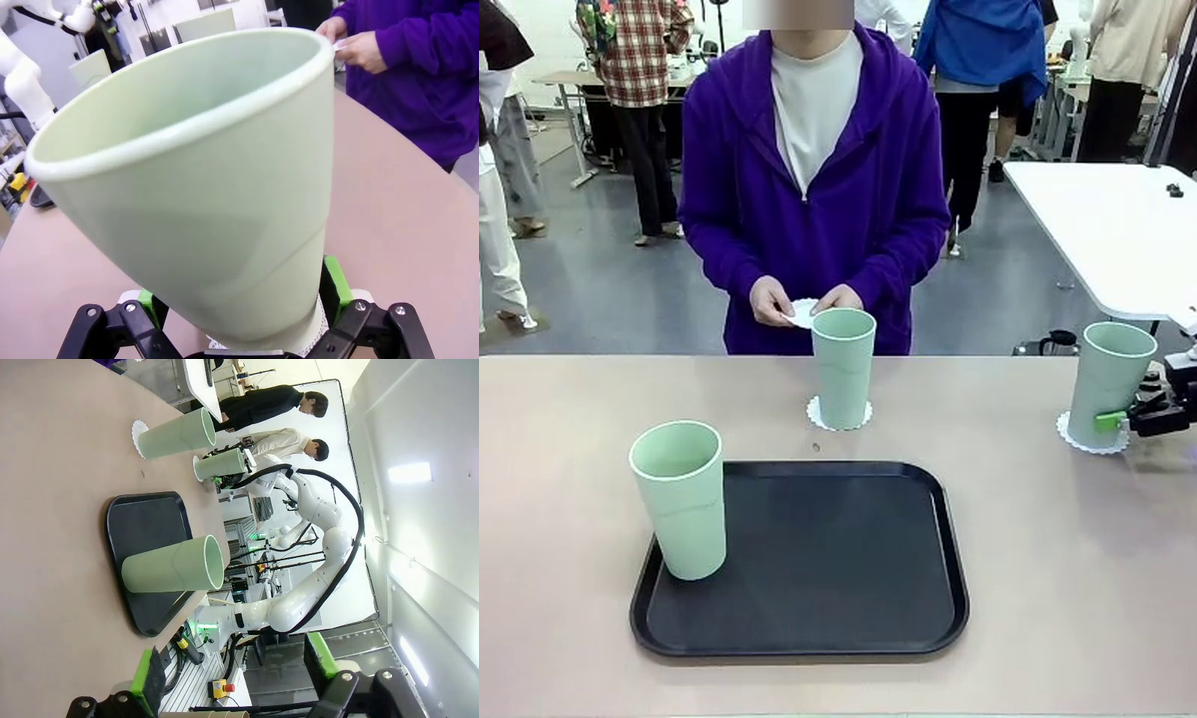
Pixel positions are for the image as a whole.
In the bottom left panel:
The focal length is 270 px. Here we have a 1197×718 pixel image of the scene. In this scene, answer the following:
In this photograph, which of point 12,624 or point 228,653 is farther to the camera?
point 228,653

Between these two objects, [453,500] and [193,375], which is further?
[453,500]

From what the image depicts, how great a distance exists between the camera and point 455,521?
202.2 centimetres

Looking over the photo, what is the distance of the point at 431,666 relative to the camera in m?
2.48

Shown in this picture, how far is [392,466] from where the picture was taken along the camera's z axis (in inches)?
118.85

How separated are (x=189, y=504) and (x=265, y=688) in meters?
2.57

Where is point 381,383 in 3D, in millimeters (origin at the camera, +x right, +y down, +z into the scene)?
(1891, -2067, 2685)

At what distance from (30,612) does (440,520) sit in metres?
3.15

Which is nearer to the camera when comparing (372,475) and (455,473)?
(455,473)

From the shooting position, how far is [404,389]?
2.30 metres

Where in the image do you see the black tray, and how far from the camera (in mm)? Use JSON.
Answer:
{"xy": [142, 519], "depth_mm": 520}

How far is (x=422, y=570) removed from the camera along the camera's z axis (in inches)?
105.76

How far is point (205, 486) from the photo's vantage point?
1.03 meters

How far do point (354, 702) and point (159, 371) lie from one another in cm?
227.8

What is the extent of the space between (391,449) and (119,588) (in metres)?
3.59

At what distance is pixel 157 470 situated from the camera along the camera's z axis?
2.045 feet

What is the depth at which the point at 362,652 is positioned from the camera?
127.60 inches

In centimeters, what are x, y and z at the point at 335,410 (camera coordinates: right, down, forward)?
(131.1, -174.5, 309.1)
